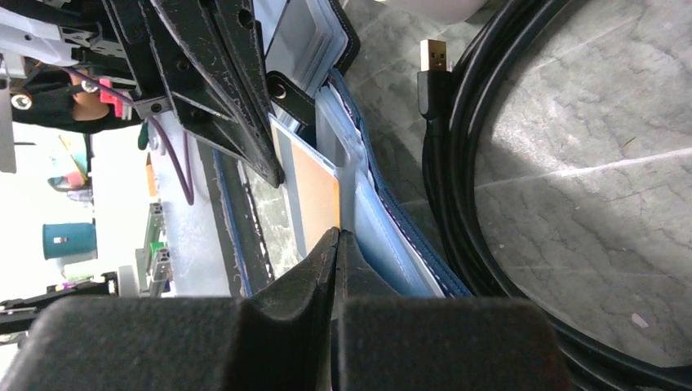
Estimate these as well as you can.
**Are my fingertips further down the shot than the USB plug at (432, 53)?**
yes

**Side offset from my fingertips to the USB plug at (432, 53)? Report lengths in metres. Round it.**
right by 0.04 m

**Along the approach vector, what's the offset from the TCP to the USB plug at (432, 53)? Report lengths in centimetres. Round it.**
5 cm

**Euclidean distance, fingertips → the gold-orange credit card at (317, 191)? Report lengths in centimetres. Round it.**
2 cm

